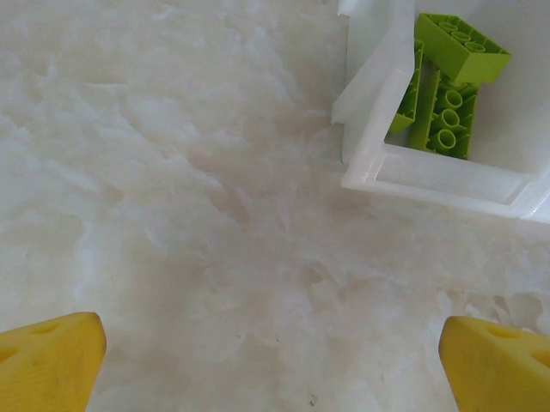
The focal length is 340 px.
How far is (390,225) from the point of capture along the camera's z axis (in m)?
0.22

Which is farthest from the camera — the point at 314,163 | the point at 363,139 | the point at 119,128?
the point at 314,163

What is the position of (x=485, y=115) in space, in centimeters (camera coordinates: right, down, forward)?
(15.4, -6.6, 23.7)

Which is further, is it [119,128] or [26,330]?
[119,128]

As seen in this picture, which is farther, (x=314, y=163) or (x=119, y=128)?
(x=314, y=163)

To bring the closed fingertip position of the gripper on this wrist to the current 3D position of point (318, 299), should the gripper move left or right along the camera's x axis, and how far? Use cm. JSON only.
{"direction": "right", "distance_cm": 2.8}

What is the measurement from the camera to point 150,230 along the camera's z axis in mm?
184

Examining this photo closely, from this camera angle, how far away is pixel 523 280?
0.760 ft

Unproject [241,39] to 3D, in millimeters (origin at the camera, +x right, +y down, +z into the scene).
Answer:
(-18, -115, 227)

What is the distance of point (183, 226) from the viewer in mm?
189

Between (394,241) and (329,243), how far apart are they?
1.75 inches

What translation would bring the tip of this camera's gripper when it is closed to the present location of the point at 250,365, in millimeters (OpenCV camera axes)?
(-11, 49, 86)

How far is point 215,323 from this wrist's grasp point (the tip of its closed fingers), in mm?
95

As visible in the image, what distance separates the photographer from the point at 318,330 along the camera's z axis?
0.19 m

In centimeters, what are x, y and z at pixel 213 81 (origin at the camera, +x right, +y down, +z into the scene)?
(-3.5, -8.1, 21.5)

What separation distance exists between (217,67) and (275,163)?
74 mm

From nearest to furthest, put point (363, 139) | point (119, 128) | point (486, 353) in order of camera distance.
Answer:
point (486, 353) → point (363, 139) → point (119, 128)

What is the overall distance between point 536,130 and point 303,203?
144mm

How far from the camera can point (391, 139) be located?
230mm

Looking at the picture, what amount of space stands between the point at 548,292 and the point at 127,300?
27.6 cm

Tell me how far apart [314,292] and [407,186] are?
0.08m

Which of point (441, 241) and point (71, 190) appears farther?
point (441, 241)

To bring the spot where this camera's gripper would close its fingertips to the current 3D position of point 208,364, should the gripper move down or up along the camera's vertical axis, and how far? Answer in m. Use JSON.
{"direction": "down", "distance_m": 0.047}

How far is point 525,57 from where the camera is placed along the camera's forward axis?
0.21m

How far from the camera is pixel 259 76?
223mm

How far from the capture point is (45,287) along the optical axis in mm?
166

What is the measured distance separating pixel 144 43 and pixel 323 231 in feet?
0.53
